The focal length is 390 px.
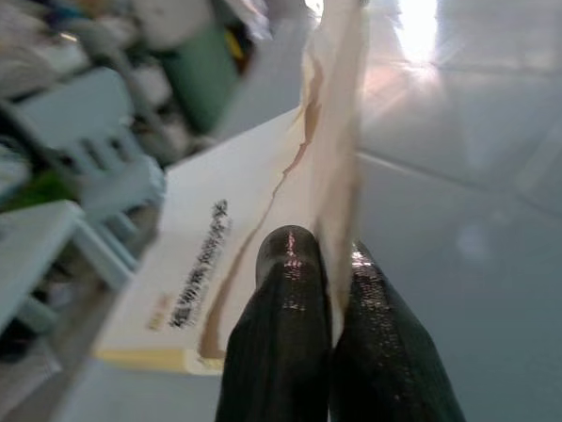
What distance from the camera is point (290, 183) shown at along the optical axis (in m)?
0.128

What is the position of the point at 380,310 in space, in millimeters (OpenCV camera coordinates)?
(17, 17, 65)

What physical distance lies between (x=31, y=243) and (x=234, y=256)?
2.981 feet

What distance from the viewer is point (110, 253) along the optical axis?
1006 millimetres

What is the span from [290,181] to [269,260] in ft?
0.186

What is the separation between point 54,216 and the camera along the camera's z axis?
909mm

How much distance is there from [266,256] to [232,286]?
0.072m

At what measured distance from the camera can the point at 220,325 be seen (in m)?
0.128

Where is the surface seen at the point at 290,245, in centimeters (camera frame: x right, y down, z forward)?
(0.2, 0.7, 7.7)

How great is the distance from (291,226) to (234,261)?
0.063 meters

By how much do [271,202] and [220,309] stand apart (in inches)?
1.61

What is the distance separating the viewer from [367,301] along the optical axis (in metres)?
0.067

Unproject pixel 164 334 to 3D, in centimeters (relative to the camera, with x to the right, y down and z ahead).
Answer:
(-3.8, 4.1, 12.6)

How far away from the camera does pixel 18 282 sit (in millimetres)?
831

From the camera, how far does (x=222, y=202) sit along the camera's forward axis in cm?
17.8

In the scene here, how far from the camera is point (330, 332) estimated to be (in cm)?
6.7

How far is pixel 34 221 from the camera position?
91.7cm
